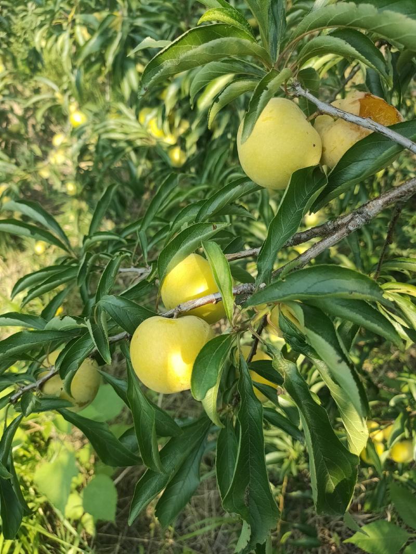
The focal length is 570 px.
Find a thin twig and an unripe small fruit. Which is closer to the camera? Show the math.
Thin twig: at (389, 235), depth ~ 37.2 cm
Unripe small fruit: at (279, 145), depth ~ 30.0 cm
Compare the depths: 30.0 < 37.2
Closer to the camera: unripe small fruit
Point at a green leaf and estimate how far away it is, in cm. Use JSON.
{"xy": [250, 467], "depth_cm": 29.3}
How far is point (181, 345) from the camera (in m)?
0.310
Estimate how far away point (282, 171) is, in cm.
30.9
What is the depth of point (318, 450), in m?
0.286
